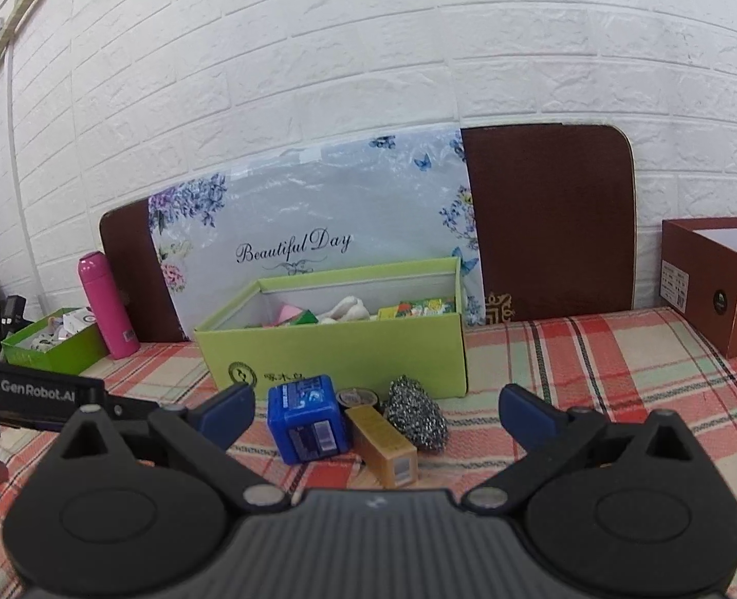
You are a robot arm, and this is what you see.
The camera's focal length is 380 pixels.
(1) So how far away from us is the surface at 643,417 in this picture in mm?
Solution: 256 mm
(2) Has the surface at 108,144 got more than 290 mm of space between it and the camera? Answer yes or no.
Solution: yes
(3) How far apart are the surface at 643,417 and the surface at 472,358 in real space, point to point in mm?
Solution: 197 mm
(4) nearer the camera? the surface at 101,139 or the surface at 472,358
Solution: the surface at 472,358
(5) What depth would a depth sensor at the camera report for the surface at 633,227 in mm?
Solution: 393 mm
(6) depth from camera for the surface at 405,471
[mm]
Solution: 254 mm
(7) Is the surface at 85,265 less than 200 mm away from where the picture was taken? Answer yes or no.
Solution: no
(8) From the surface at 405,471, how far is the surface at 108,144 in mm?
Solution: 711 mm
